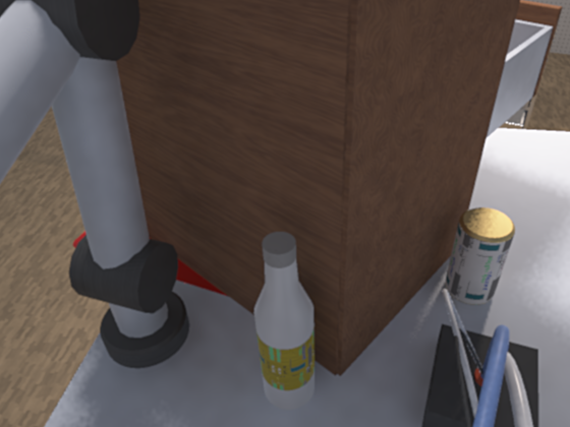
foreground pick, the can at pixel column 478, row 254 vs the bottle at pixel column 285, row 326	bottle
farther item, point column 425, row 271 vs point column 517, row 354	point column 425, row 271
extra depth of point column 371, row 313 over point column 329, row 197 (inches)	6
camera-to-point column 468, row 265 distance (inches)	24
